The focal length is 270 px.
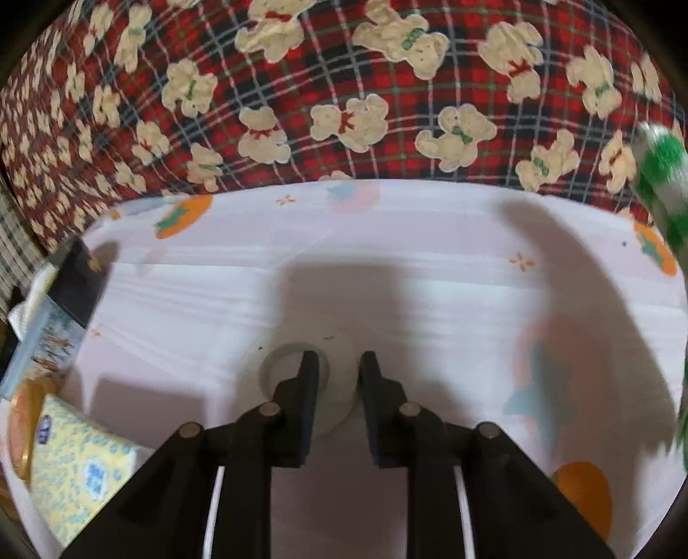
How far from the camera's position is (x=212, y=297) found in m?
0.18

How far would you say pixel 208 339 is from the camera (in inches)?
6.21

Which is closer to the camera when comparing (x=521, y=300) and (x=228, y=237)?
(x=521, y=300)

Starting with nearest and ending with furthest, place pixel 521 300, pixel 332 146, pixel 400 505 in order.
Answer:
pixel 400 505
pixel 521 300
pixel 332 146

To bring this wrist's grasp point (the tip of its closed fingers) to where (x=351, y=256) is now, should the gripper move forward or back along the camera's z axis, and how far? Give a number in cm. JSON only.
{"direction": "forward", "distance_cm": 5.2}

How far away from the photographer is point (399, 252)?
0.18 meters

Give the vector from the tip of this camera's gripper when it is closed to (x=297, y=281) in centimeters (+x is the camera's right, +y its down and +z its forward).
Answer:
(-2.6, -4.4, 4.5)

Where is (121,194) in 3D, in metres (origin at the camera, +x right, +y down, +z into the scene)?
(-0.367, -0.171, 0.313)

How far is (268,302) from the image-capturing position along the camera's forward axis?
0.17 meters

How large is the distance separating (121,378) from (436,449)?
0.22 meters

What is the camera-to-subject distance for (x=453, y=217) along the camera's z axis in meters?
0.19

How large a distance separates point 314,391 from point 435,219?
6.37 inches

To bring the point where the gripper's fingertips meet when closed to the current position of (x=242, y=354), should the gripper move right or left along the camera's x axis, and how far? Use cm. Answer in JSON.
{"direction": "left", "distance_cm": 5.5}

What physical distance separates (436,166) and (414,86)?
8.5 cm

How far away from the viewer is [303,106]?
18.8cm

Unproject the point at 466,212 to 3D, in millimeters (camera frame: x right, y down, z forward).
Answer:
(110, -69, 196)

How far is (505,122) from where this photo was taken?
0.516 feet

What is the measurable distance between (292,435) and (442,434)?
0.05 m

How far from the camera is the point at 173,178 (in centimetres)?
27.8

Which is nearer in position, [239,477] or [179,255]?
[239,477]

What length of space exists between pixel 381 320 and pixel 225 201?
0.808 feet

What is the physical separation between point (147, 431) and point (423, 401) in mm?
168

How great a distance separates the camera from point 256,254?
0.671 feet

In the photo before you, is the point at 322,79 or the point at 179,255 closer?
the point at 322,79

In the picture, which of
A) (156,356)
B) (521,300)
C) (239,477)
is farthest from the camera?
(156,356)

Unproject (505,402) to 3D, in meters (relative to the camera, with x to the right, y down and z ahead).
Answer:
(0.082, 0.053, 0.101)

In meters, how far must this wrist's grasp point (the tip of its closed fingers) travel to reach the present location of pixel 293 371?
0.02
